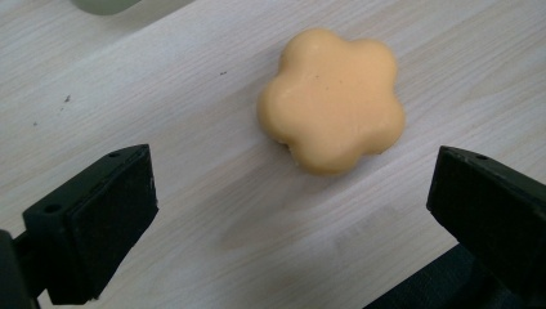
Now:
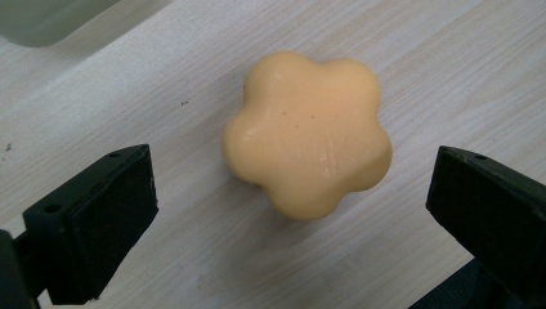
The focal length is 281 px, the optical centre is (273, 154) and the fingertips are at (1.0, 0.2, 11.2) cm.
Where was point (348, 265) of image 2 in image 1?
[358, 231]
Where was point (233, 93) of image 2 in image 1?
[267, 68]
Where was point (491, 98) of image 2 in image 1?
[490, 92]
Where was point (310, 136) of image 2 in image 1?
[337, 97]
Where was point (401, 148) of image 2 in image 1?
[410, 129]
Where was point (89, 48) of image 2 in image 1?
[146, 19]
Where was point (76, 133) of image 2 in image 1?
[127, 91]
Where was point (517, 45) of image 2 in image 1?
[514, 48]
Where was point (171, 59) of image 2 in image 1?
[215, 35]
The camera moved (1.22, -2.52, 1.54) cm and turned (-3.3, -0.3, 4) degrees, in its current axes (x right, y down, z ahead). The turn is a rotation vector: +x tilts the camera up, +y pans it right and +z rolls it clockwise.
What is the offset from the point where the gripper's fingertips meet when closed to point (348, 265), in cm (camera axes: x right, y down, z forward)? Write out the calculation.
Same point in image 1: (358, 231)
Lens distortion: small
Without the rotation = (358, 231) rotated by (3.3, 0.3, -4) degrees = (363, 208)
Shift in y = 208 - 265 = -57 px
Pixels from centre = 208 - 154 = 54 px
Depth = (focal length * move down - pixels from centre * move ahead) / shift = (281 * (-2.52) - 54 * 1.54) / (-57) = (-708.12 - 83.16) / (-57) = -791.28 / (-57) = 13.9 cm
Right of the camera = (x - centre x) * depth / focal length = (348 - 273) * 13.9 / 281 = 3.7 cm
Down from the camera = (y - centre y) * depth / focal length = (265 - 154) * 13.9 / 281 = 5.5 cm
From the fingertips = (right, down, depth) - fingertips = (3.7, 5.5, 13.9) - (1.0, 0.2, 11.2) = (2.7, 5.3, 2.7) cm
Would closing now pinch that exact spot? no
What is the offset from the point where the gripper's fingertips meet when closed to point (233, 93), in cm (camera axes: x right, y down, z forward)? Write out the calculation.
Same point in image 1: (267, 68)
Lens distortion: small
Without the rotation = (267, 68) rotated by (3.3, 0.3, -4) degrees = (262, 51)
Shift in y = 51 - 93 = -42 px
Pixels from centre = 51 - 154 = -103 px
Depth = (focal length * move down - pixels from centre * move ahead) / shift = (281 * (-2.52) - (-103) * 1.54) / (-42) = (-708.12 - (-158.62)) / (-42) = -549.5 / (-42) = 13.1 cm
Right of the camera = (x - centre x) * depth / focal length = (233 - 273) * 13.1 / 281 = -1.9 cm
Down from the camera = (y - centre y) * depth / focal length = (93 - 154) * 13.1 / 281 = -2.8 cm
From the fingertips = (right, down, depth) - fingertips = (-1.9, -2.8, 13.1) - (1.0, 0.2, 11.2) = (-2.9, -3.0, 1.9) cm
Would closing now pinch that exact spot? no
